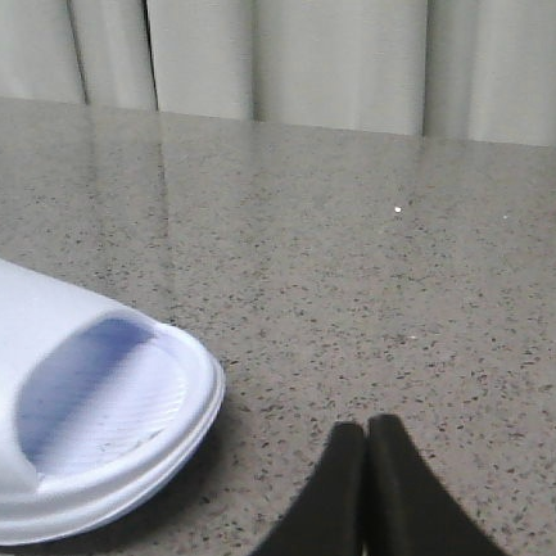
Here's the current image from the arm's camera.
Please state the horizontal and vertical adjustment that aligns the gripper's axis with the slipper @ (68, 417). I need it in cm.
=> Left: 9.2 cm; down: 3.4 cm.
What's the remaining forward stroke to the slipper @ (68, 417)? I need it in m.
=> Roughly 0.073 m.
